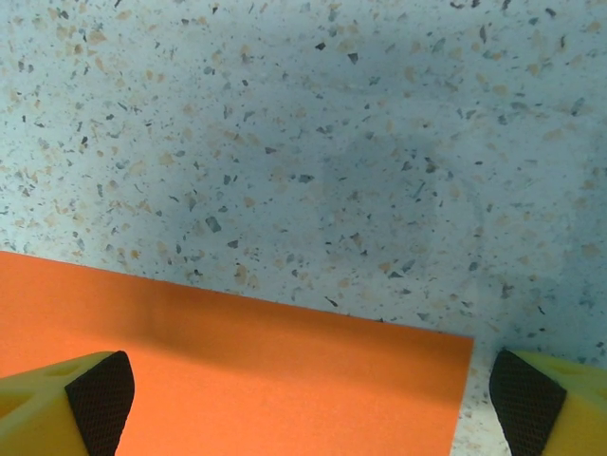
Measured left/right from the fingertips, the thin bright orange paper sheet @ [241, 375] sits 0.8 inches to the left.
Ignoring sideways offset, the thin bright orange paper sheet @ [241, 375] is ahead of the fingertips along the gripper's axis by 0.3 inches.
